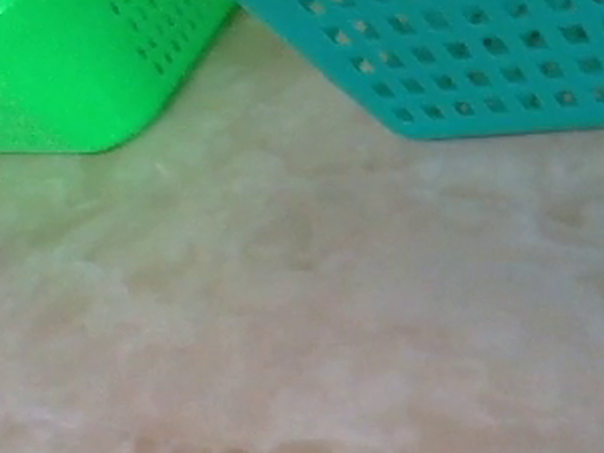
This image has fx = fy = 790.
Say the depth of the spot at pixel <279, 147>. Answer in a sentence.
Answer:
Relative to the camera, the spot at pixel <279, 147> sits at a depth of 31.2 cm.
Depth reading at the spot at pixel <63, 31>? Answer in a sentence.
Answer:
From the lens, the spot at pixel <63, 31> is about 31.5 cm away.
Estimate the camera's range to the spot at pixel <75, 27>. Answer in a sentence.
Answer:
Measured from the camera, the spot at pixel <75, 27> is 31.8 cm away.
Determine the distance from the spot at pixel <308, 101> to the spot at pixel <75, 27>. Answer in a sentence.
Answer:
The distance of the spot at pixel <308, 101> from the spot at pixel <75, 27> is about 9.5 cm.
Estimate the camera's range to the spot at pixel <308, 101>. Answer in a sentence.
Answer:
The spot at pixel <308, 101> appears at a camera distance of 32.4 cm.
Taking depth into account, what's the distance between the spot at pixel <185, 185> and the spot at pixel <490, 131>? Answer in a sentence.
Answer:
distance from the spot at pixel <185, 185> to the spot at pixel <490, 131> is roughly 13.4 cm
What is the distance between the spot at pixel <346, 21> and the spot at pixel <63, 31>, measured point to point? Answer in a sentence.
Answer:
Measured in 3D, the distance from the spot at pixel <346, 21> to the spot at pixel <63, 31> is 14.7 cm.
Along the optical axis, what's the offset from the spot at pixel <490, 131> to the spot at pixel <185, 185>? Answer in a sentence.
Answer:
The depth of the spot at pixel <185, 185> exceeds that of the spot at pixel <490, 131> by 8.0 cm.
